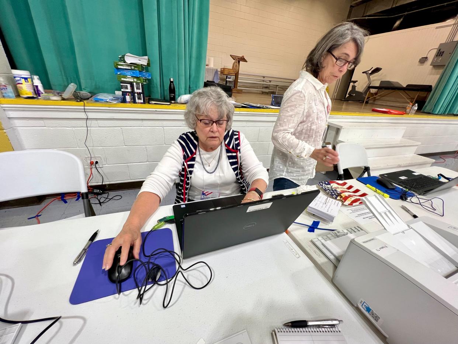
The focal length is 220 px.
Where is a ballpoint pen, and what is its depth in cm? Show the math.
Position in the image: (314, 323)
Edges: (283, 324), (343, 321)
Size in pixels = sqrt((343 - 283)^2 + (324 - 321)^2) = 60 px
Actual size ≈ 13.8 cm
Distance = focal length * actual size / size in pixels = 220 * 13.8 / 60 = 50.6 cm
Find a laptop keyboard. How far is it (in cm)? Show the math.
Position in the image: (420, 183)
Edges: (397, 183), (442, 182)
Size in pixels = sqrt((442 - 397)^2 + (183 - 182)^2) = 45 px
Actual size ≈ 23.4 cm
Distance = focal length * actual size / size in pixels = 220 * 23.4 / 45 = 114.4 cm
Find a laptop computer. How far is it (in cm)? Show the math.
Position in the image: (241, 223)
Edges: (182, 239), (318, 192)
Size in pixels = sqrt((318 - 182)^2 + (239 - 192)^2) = 144 px
Actual size ≈ 38.8 cm
Distance = focal length * actual size / size in pixels = 220 * 38.8 / 144 = 59.3 cm
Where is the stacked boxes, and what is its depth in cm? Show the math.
Position in the image: (132, 81)
Edges: (124, 62), (139, 103)
Size in pixels = sqrt((139 - 124)^2 + (103 - 62)^2) = 44 px
Actual size ≈ 30.3 cm
Distance = focal length * actual size / size in pixels = 220 * 30.3 / 44 = 151.5 cm
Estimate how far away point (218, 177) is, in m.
0.950
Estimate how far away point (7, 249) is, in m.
0.615
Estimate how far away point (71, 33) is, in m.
1.395
